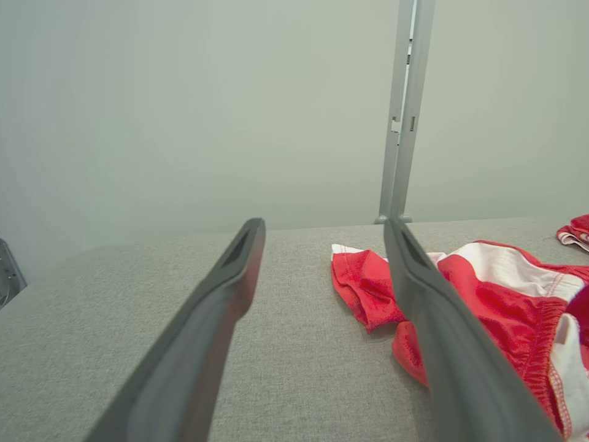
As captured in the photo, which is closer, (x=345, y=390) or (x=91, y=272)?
(x=345, y=390)

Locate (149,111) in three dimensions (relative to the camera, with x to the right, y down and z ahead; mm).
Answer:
(-311, -236, 648)

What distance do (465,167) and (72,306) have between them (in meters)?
0.848

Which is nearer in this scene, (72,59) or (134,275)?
(134,275)

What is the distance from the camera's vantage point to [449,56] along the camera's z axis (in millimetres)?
641

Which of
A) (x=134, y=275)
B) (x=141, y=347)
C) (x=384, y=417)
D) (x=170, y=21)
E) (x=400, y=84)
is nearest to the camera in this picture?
(x=384, y=417)

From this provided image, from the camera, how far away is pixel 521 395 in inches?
2.03

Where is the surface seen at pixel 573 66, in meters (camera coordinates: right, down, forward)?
(0.689, -0.381, 0.663)

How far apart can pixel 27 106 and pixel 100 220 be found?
282mm

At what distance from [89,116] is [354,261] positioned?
64.7 centimetres

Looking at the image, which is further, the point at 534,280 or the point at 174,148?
the point at 174,148

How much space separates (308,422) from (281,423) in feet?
0.063

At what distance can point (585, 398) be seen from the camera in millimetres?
157

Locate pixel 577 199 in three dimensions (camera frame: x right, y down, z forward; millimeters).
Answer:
(853, -65, 832)

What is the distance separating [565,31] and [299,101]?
654mm

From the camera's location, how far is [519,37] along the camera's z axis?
0.630 metres

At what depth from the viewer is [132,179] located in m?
0.710

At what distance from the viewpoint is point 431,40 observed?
0.625 m

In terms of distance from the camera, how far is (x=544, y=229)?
0.458 metres

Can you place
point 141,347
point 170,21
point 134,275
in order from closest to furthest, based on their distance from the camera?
point 141,347 < point 134,275 < point 170,21

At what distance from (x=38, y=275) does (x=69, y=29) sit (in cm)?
60.8

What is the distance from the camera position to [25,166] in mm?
675

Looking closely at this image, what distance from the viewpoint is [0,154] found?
659 mm
